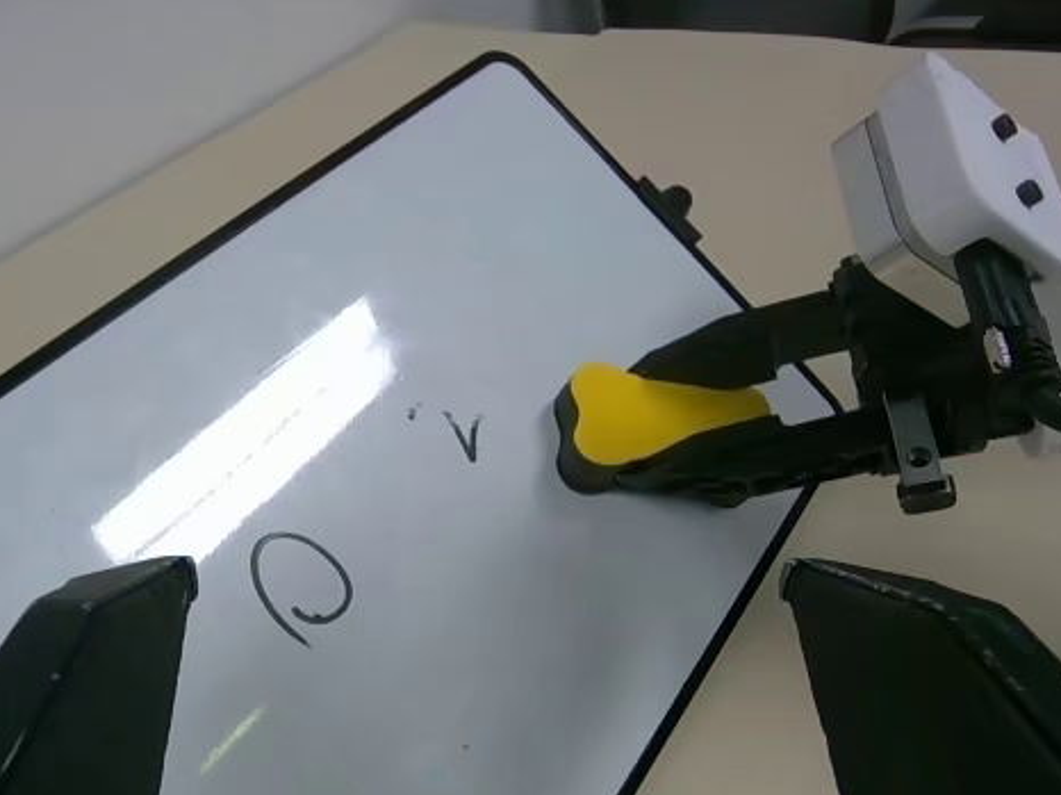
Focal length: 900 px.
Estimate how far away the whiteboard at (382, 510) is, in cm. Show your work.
Physical size ~ 19.7 cm
Opposite edges: (150, 278), (643, 771)
Size in the image = sqrt((643 - 150)**2 + (771 - 278)**2) = 697 px
Distance = focal length * physical size / size in the image = 900 * 19.7 / 697 = 25.4 cm
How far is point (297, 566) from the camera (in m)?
0.239
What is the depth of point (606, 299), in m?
0.315
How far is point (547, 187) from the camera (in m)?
0.320
